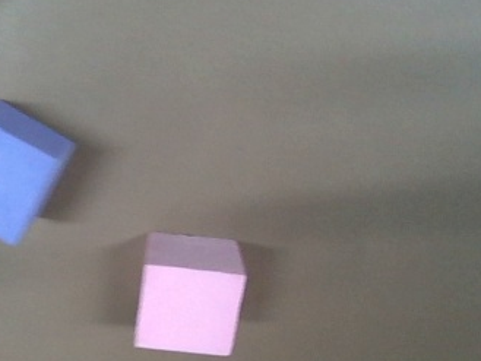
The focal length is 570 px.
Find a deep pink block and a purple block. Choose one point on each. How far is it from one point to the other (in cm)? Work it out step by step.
Deep pink block: pixel (192, 274), depth ≈ 34.1 cm
Purple block: pixel (0, 164), depth ≈ 32.5 cm
Difference across the image ≈ 12.8 cm
Depth difference = 34.1 - 32.5 = 1.6 cm
Straight-line distance = sqrt(difference across the image^2 + depth difference^2) = sqrt(12.8^2 + 1.6^2) = 12.9 cm
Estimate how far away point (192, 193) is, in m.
0.392
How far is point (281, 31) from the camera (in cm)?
35.8
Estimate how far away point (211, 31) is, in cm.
35.8
